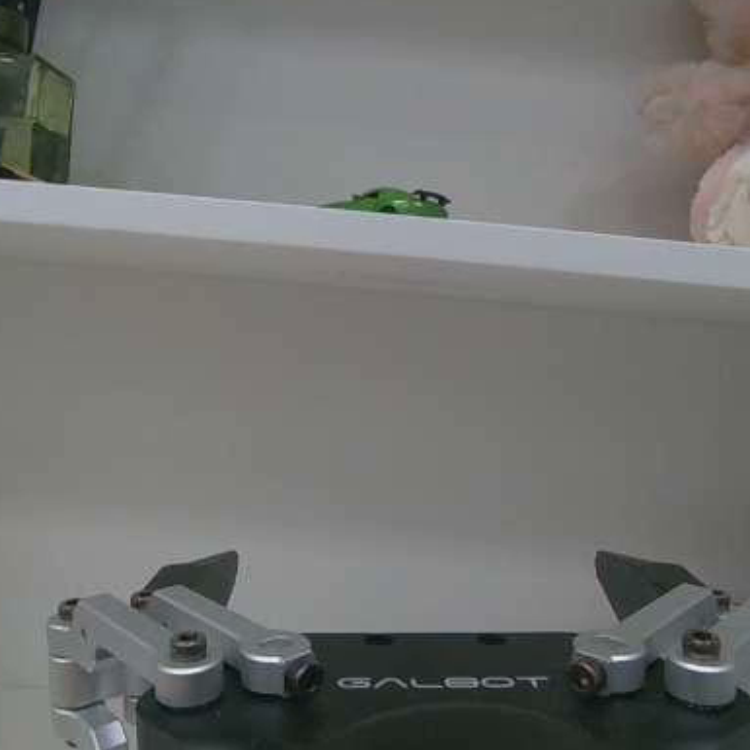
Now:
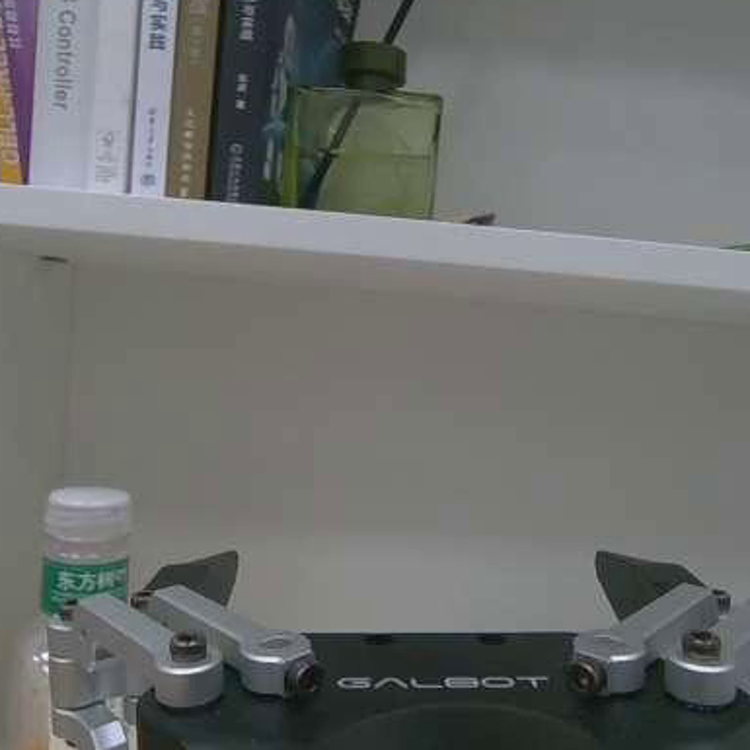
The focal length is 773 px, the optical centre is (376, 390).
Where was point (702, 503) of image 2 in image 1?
[403, 475]
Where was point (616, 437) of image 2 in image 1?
[313, 408]
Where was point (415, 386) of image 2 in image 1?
[109, 356]
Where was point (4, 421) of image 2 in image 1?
out of view
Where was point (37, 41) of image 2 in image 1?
out of view
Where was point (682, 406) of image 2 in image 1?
[380, 376]
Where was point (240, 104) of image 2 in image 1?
out of view
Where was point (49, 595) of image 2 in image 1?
out of view
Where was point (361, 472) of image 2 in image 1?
[57, 442]
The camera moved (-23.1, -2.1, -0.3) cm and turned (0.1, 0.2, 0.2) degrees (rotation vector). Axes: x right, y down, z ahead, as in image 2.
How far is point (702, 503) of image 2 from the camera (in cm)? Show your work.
Match in image 1: (403, 475)
Lens distortion: small
Without the rotation = (403, 475) rotated by (-0.1, -0.2, -0.2) degrees = (401, 476)
Parallax in x = 401 − 702 = -301 px
Pixels from centre = 401 − 376 = 25 px
Depth = (focal length × move right − pixels from centre × move ahead) ÷ parallax = (773 × (-23.1) − 25 × (-0.3)) ÷ (-301) = (-17856.3 − (-7.5)) ÷ (-301) = -17848.8 ÷ (-301) = 59.3 cm
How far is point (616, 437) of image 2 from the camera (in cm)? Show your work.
Match in image 1: (313, 408)
Lens distortion: small
Without the rotation = (313, 408) rotated by (-0.1, -0.2, -0.2) degrees = (310, 410)
Parallax in x = 310 − 616 = -306 px
Pixels from centre = 310 − 376 = -66 px
Depth = (focal length × move right − pixels from centre × move ahead) ÷ parallax = (773 × (-23.1) − (-66) × (-0.3)) ÷ (-306) = (-17856.3 − 19.8) ÷ (-306) = -17876.1 ÷ (-306) = 58.4 cm
